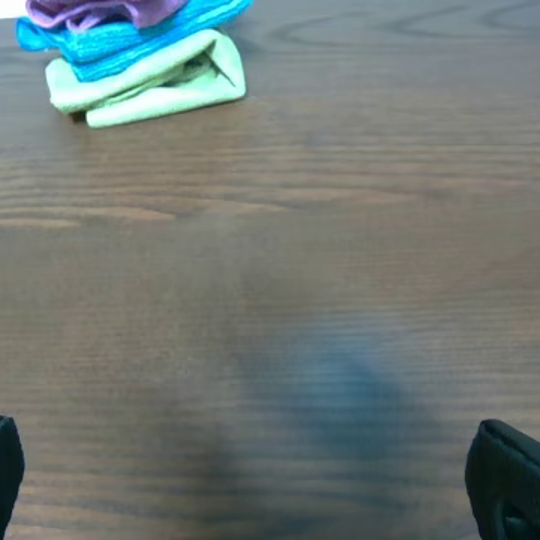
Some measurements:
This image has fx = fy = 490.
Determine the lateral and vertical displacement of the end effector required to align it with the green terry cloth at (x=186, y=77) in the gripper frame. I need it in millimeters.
The gripper should go 42 millimeters left and 40 millimeters up.

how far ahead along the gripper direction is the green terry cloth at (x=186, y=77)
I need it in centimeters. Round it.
35 centimeters or so.

